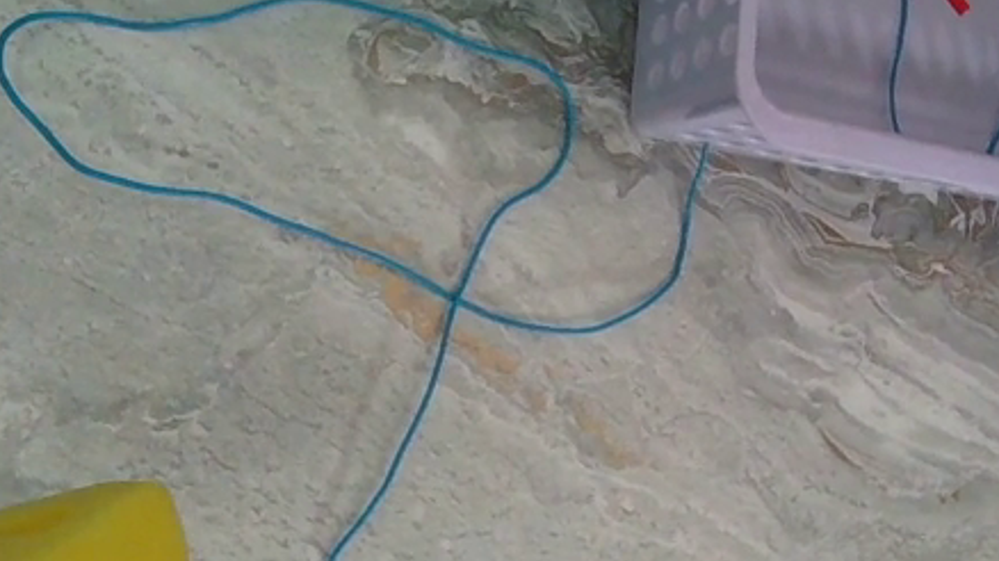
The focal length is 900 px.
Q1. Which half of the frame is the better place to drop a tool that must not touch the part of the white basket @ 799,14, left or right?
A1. left

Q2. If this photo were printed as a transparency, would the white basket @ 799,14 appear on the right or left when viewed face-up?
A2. right

